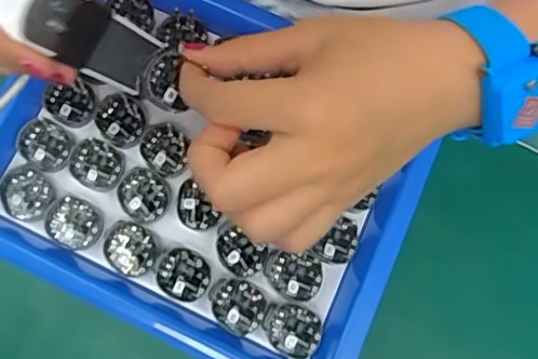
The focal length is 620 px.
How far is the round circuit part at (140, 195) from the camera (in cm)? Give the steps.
Opposite edges: (143, 167), (143, 223)
Actual size ≈ 2.9 cm
Size in the image = 223 - 167 = 56 px
Distance from the camera = focal length × actual size / size in the image = 620 × 2.9 / 56 = 32.1 cm
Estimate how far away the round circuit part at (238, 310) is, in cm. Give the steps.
Opposite edges: (237, 278), (238, 335)
Actual size ≈ 2.8 cm
Size in the image = √((238 - 237)² + (335 - 278)²) = 57 px
Distance from the camera = focal length × actual size / size in the image = 620 × 2.8 / 57 = 30.5 cm
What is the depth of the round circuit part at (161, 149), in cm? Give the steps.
Opposite edges: (167, 122), (167, 177)
Actual size ≈ 2.9 cm
Size in the image = 177 - 122 = 55 px
Distance from the camera = focal length × actual size / size in the image = 620 × 2.9 / 55 = 32.7 cm
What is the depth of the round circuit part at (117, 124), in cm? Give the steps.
Opposite edges: (120, 93), (120, 148)
Actual size ≈ 3.0 cm
Size in the image = 148 - 93 = 55 px
Distance from the camera = focal length × actual size / size in the image = 620 × 3.0 / 55 = 33.8 cm
